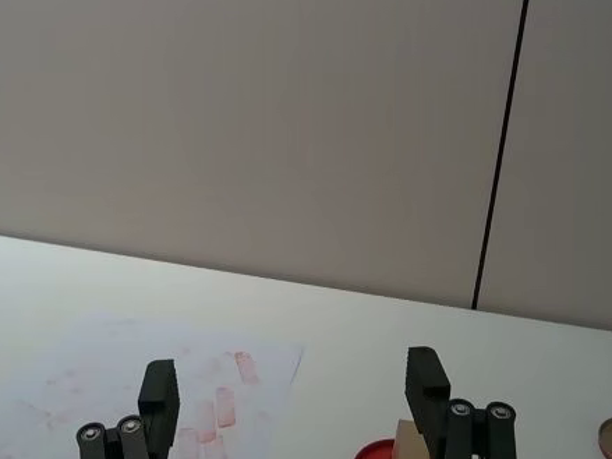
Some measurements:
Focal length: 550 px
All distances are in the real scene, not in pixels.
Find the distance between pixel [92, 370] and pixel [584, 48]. 0.519m
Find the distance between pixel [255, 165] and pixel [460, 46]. 0.235m
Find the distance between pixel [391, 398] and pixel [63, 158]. 0.463m
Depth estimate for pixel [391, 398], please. 0.468m
